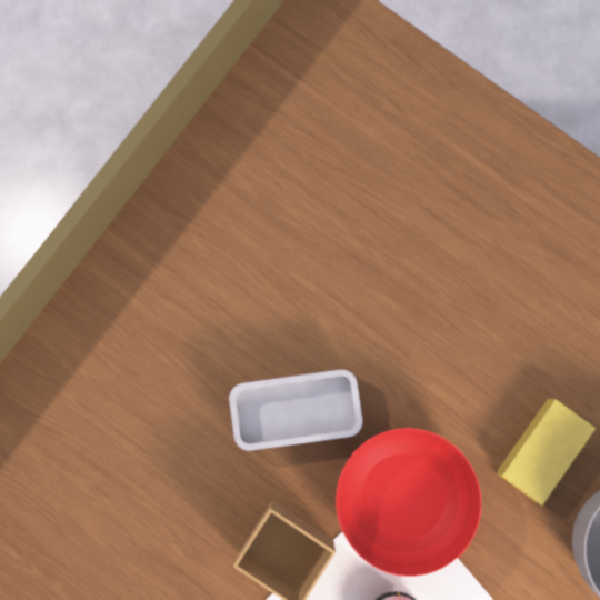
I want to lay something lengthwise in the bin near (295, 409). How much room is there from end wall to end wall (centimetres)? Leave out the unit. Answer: 15.5
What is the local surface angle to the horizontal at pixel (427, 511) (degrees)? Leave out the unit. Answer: 0
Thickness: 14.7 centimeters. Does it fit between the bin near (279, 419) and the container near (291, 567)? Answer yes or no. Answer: No.
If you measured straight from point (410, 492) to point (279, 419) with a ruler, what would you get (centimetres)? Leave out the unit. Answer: 20.4
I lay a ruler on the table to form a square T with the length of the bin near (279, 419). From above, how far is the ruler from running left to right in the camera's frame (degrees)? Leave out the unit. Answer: 87
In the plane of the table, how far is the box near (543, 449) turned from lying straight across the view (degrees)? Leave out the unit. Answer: 54
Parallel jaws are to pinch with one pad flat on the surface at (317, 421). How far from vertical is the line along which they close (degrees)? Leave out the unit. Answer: 0
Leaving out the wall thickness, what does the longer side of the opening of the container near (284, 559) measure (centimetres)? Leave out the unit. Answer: 9.2
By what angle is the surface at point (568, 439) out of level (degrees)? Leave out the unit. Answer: 0
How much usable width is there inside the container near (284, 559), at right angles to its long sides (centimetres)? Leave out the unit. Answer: 7.9
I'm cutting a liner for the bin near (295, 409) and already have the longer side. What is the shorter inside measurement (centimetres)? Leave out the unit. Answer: 7.3
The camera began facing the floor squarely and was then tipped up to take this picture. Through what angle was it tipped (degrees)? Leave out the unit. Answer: 6
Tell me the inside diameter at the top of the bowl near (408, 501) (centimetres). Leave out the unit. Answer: 18.5
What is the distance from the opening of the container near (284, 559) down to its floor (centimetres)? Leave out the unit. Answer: 7.9
